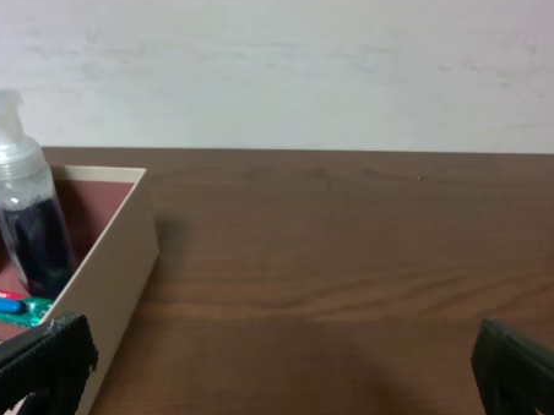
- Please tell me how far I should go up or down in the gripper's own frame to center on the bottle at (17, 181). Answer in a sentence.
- In the gripper's own frame, the vertical correction needed to align with the bottle at (17, 181) is 3.1 cm down.
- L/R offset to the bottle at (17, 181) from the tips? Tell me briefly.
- For the bottle at (17, 181): 18.7 cm to the left.
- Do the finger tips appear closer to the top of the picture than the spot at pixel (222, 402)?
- Yes.
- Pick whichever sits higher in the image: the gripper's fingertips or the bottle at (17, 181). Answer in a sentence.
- In the image, the bottle at (17, 181) appears higher than the gripper's fingertips.
